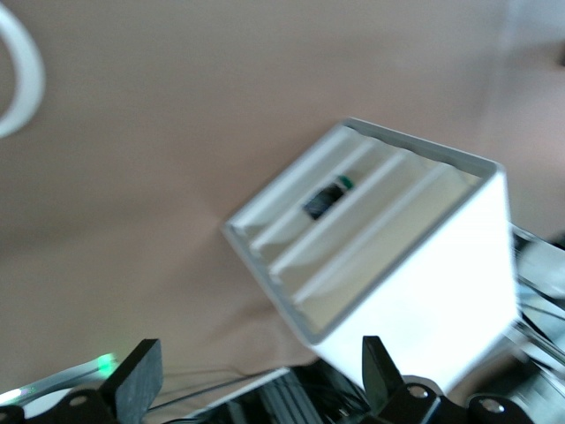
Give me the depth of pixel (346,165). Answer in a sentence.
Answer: Pixel (346,165) lies at roughly 518 millimetres from the camera.
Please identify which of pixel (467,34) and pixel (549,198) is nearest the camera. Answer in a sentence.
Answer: Weighing pixel (467,34) against pixel (549,198) for camera distance, the nearer is pixel (467,34).
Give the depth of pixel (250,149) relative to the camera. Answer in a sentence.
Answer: From where the picture was taken, pixel (250,149) is about 534 millimetres away.
